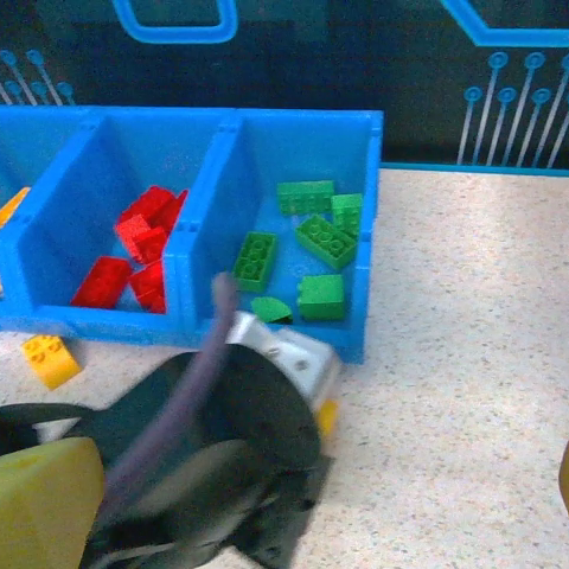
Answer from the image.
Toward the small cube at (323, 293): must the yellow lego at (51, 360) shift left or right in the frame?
Right
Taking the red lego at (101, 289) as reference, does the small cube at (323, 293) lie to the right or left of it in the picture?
Right
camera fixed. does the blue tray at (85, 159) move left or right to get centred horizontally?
Right
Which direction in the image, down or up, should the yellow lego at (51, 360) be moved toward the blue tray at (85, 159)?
Up
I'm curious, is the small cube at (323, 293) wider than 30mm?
Yes
